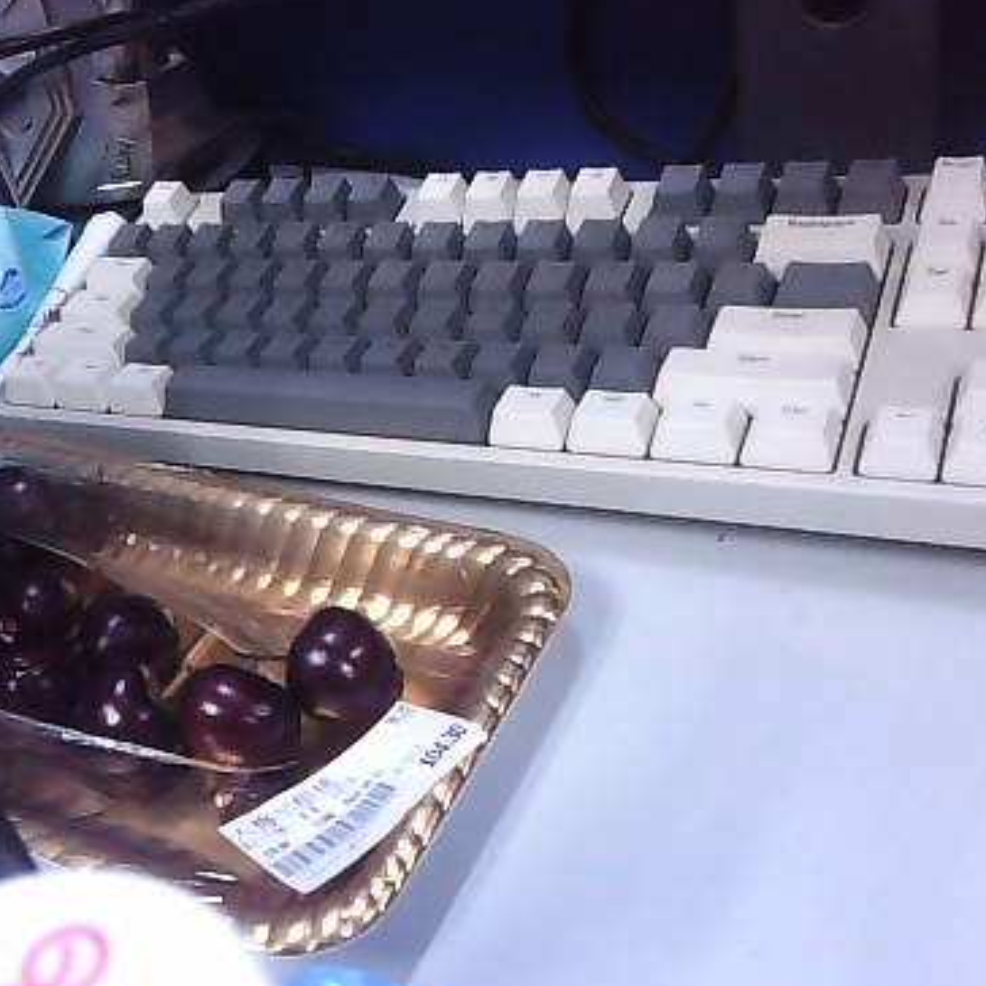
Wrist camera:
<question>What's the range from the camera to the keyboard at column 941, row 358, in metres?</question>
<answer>Its depth is about 0.327 m.</answer>
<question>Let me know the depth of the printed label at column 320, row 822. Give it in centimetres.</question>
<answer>Maybe 28.1 cm.</answer>
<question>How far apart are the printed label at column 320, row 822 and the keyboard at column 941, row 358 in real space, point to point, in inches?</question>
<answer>Roughly 8.0 in.</answer>
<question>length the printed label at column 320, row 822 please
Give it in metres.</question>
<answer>Maybe 0.058 m.</answer>
